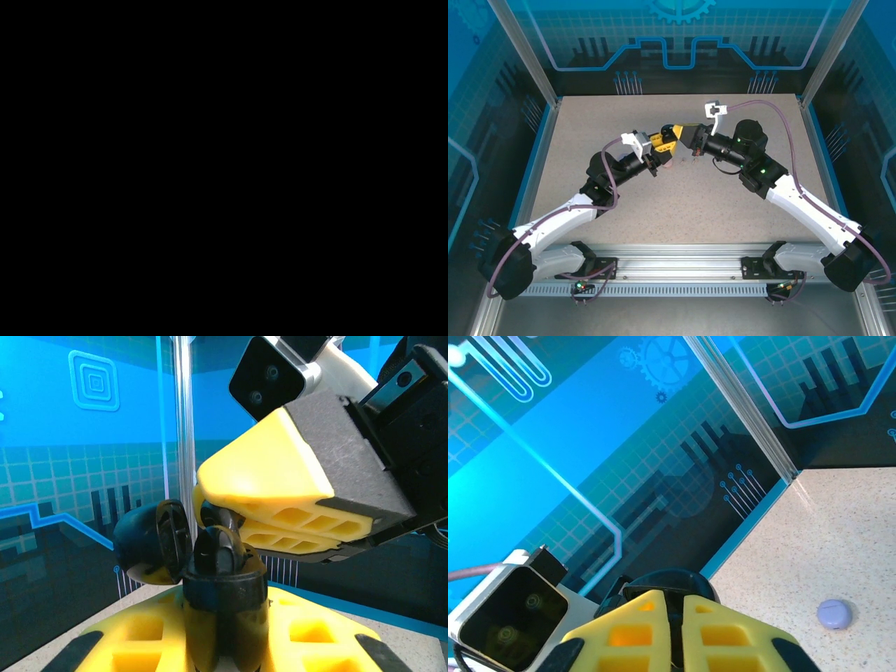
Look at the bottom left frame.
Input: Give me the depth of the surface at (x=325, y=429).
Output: 0.093 m.
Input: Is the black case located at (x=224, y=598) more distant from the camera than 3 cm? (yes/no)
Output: Yes.
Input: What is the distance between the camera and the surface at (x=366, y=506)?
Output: 0.084 m.
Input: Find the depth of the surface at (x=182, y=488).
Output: 0.879 m.
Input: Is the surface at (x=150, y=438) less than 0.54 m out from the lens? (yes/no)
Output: No.
